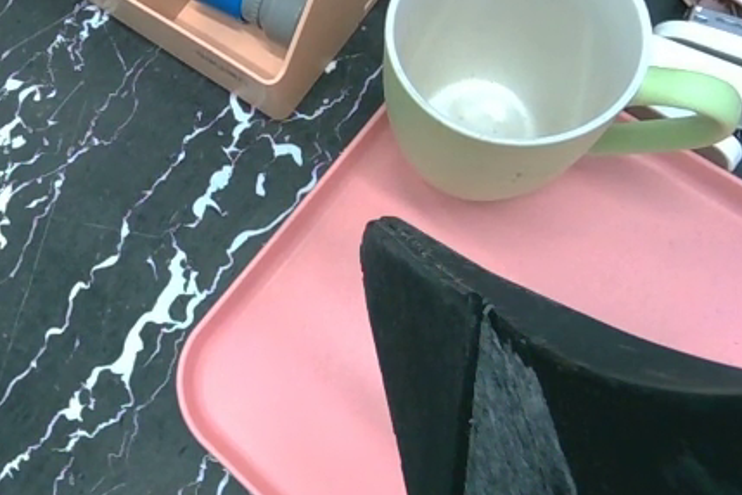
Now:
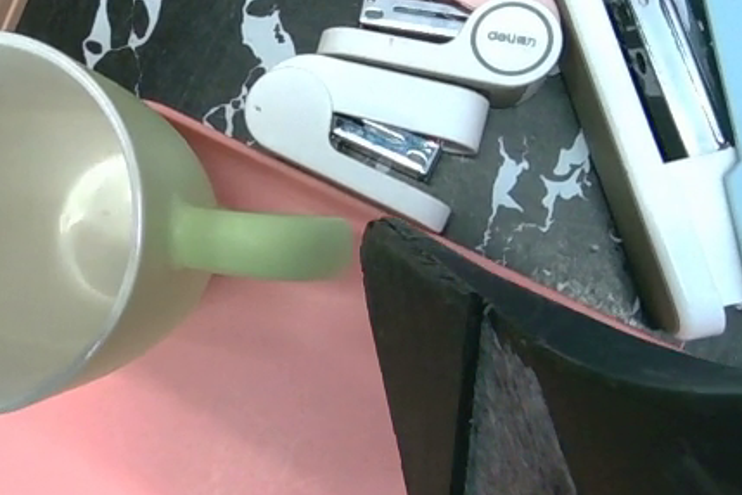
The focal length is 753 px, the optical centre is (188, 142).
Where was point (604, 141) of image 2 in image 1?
out of view
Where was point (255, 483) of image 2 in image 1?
hidden
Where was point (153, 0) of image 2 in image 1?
out of view
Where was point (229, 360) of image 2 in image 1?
[540, 240]
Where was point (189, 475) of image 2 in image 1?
hidden
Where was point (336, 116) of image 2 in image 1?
hidden
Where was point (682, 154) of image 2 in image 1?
out of view
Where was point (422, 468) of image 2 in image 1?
on the gripper
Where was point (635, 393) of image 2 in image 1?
on the gripper
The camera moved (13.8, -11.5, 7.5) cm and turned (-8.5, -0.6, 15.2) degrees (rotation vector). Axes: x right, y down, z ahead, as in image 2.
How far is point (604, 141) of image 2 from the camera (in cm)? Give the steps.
Same point in image 1: out of view, so can't triangulate
Depth by eye ≈ 19.9 cm
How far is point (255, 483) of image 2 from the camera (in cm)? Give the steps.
Same point in image 1: hidden, so can't triangulate
Depth by eye ≈ 23.0 cm
